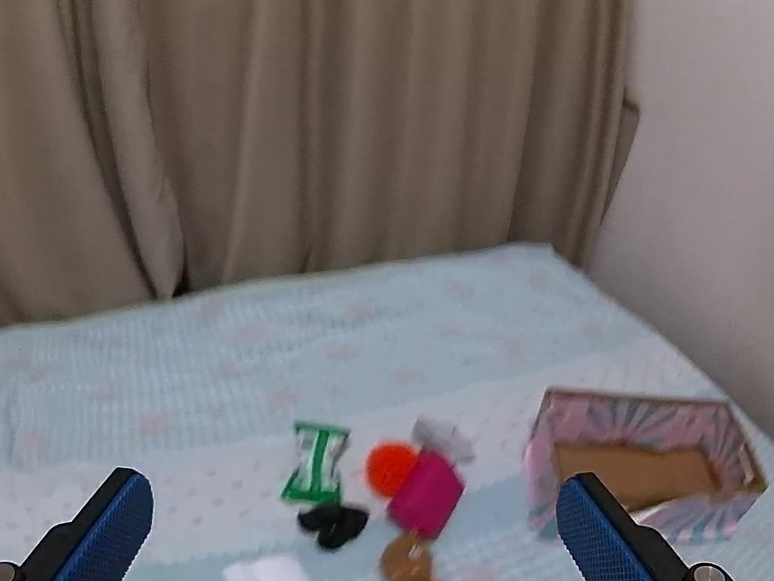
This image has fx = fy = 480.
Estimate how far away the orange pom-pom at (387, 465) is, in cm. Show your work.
Real size ≈ 7.5 cm
Endpoints: (371, 491), (403, 442)
Size in the image = √((403 − 371)² + (491 − 442)²) = 59 px
Distance = focal length × real size ÷ size in the image = 480 × 7.5 ÷ 59 = 61.0 cm
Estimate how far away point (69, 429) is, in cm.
65.0
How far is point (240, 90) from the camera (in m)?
0.810
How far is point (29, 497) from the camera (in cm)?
53.7
